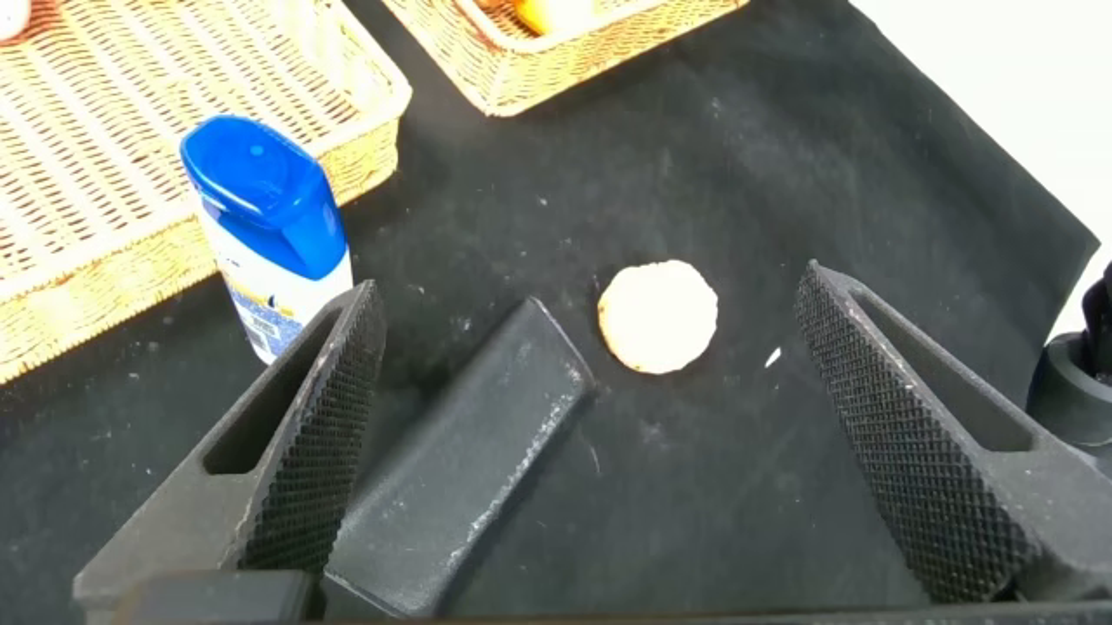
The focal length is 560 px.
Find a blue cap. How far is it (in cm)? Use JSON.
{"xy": [261, 181], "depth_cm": 17.7}
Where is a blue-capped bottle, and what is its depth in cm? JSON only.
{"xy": [268, 214], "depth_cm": 17.6}
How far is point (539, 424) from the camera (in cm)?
31.3
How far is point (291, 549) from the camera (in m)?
0.077
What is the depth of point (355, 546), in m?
0.254
